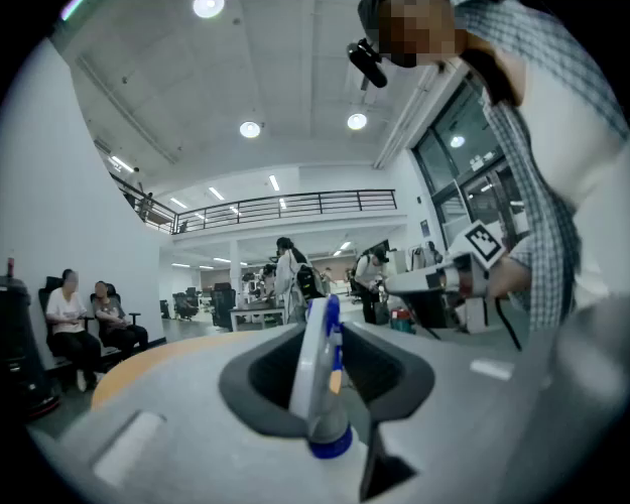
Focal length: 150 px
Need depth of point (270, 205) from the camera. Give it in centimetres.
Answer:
376.3
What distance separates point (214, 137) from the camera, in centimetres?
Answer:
302.7
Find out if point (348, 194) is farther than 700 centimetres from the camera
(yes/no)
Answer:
no
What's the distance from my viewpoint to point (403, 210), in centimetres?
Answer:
377.1
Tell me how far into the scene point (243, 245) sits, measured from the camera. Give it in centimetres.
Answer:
376.7
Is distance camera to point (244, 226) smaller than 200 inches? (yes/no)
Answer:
yes
